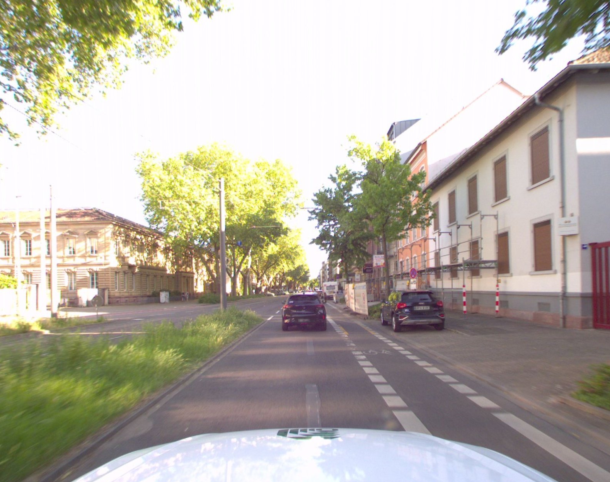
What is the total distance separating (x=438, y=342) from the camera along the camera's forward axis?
1045 cm

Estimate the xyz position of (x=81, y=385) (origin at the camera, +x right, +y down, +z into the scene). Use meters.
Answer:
(-2.92, 1.86, 4.69)

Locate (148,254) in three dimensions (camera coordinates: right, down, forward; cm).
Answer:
(-2378, 218, 5676)

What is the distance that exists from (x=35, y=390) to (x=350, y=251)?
3638 centimetres

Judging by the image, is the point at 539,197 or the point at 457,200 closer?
the point at 539,197

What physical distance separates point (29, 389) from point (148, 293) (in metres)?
55.7

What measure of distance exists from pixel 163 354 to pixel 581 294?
12.2m

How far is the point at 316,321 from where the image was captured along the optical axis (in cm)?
1313

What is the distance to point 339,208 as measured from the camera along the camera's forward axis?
22445 millimetres

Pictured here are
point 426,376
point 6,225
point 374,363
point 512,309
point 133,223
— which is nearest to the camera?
point 426,376

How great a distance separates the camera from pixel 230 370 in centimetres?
694

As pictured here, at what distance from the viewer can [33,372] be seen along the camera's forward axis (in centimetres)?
486

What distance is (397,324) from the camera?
13179 mm

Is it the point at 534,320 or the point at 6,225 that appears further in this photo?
the point at 6,225

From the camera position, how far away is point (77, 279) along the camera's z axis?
44.7 metres

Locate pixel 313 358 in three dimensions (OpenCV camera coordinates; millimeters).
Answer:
(184, 2584, 8075)

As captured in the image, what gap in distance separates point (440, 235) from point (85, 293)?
3649 cm

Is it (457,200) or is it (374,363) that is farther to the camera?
(457,200)

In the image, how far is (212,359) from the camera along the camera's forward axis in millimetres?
7882

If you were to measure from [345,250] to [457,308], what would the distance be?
1899 cm

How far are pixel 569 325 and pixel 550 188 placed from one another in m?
4.72

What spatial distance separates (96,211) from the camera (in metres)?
49.1

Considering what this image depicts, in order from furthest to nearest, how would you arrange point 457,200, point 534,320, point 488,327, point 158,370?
point 457,200, point 534,320, point 488,327, point 158,370
